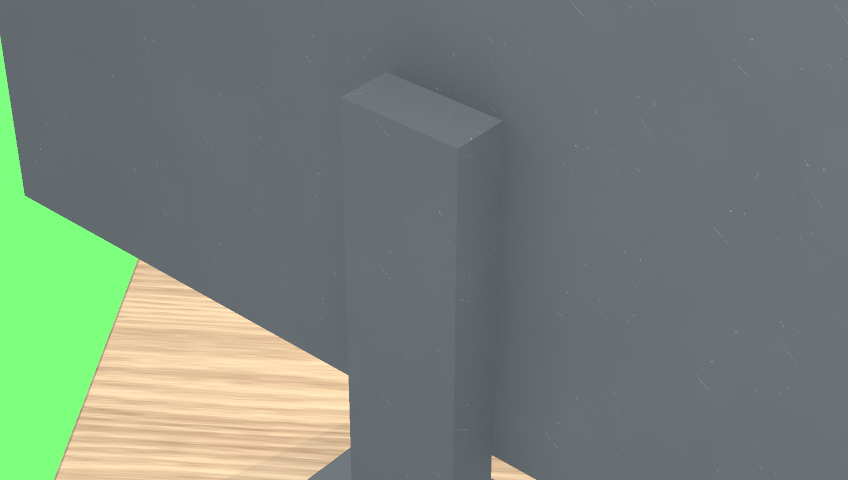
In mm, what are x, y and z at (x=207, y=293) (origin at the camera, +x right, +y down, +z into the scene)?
(-99, 25, 783)

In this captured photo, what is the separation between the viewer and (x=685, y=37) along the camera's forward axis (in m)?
0.54

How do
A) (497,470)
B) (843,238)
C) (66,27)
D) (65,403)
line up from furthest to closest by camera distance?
(65,403), (497,470), (66,27), (843,238)

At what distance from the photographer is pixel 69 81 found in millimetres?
782

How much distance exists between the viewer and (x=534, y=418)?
26.27 inches

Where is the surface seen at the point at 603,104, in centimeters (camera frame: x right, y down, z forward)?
(6.0, -4.5, 57.2)

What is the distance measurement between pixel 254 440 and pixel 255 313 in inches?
5.60

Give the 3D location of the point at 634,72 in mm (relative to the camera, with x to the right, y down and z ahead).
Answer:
(69, -55, 557)

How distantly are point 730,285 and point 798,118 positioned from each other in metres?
0.07

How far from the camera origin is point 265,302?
755 millimetres

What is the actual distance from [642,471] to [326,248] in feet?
0.54

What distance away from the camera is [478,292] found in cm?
63.6

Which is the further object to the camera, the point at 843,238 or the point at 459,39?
the point at 459,39

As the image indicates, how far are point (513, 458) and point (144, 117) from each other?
0.22 m

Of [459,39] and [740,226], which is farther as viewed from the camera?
[459,39]

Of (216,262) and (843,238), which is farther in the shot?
(216,262)

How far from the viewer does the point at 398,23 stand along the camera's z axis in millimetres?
621

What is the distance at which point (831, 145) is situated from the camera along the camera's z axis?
51.8 cm

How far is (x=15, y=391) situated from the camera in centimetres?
188.3

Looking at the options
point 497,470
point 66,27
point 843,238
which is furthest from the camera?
point 497,470

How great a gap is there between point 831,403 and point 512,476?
32.2 cm

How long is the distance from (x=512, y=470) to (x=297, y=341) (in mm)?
170

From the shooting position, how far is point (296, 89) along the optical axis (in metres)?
0.68
